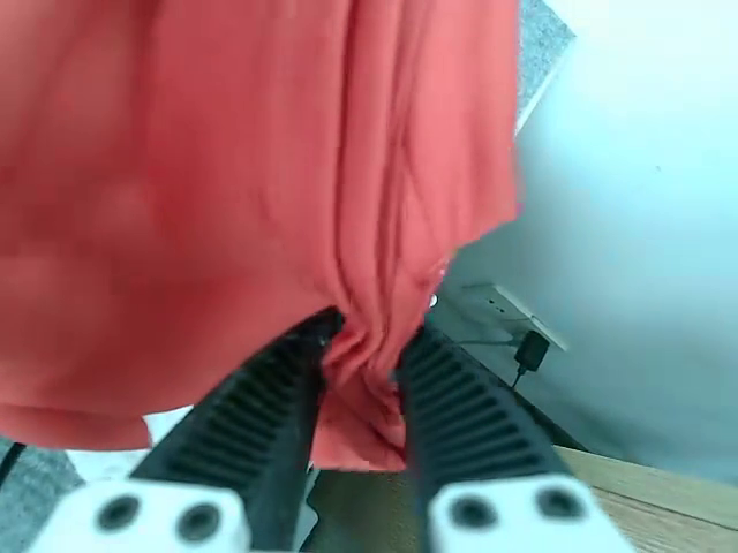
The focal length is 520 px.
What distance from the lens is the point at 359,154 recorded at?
11.6 centimetres

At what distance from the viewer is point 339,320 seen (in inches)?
4.95

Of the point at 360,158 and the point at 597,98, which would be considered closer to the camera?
the point at 360,158

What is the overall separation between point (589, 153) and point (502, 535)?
52.9 cm

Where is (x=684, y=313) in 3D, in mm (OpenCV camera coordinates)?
(395, 55, 645)

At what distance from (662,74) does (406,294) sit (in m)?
0.423

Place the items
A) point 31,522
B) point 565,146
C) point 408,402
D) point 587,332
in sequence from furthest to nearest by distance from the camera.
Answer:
point 587,332
point 565,146
point 31,522
point 408,402

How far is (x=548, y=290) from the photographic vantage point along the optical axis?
0.757 metres

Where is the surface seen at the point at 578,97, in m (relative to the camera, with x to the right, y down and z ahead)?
(0.200, -0.159, 0.487)

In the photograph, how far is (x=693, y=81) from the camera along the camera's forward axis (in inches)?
16.72

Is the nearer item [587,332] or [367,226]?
[367,226]

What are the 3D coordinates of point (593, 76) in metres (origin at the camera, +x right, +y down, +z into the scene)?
(0.203, -0.170, 0.463)

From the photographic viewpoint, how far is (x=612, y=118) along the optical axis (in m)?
0.487

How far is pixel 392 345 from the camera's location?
122 millimetres

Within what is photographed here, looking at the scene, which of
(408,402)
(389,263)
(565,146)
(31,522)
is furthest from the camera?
(565,146)

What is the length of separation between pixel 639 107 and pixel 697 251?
19.1 centimetres

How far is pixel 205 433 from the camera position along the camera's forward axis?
8.8cm

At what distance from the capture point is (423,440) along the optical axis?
0.091m

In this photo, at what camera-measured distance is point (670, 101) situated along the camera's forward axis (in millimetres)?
448

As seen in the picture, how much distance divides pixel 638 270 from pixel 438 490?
63.3 centimetres

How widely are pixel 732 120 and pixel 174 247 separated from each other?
47.4 cm
